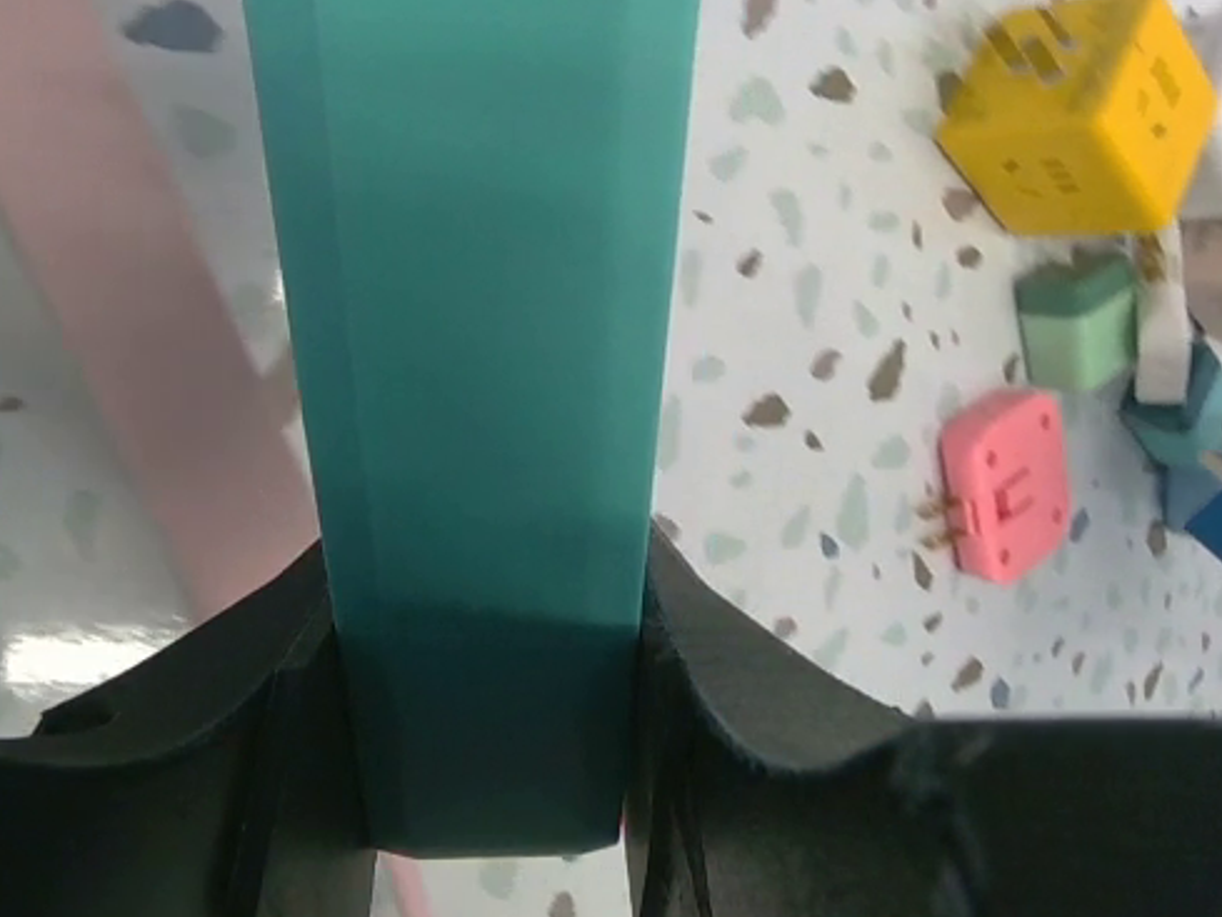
Q: Any idea how wide the yellow cube at (1078,123) is? Use a full sentence.
A: A grasp on the yellow cube at (1078,123) requires a jaw opening of about 8.7 centimetres.
Q: Width across the green cube at (1078,306), please. Tell me briefly.
A: Measured across, the green cube at (1078,306) comes to 4.4 centimetres.
Q: which of the teal cube at (1178,436) and the yellow cube at (1078,123) does the camera see from farther away
Use a full sentence.
A: Of the teal cube at (1178,436) and the yellow cube at (1078,123), the more distant from the viewpoint is the teal cube.
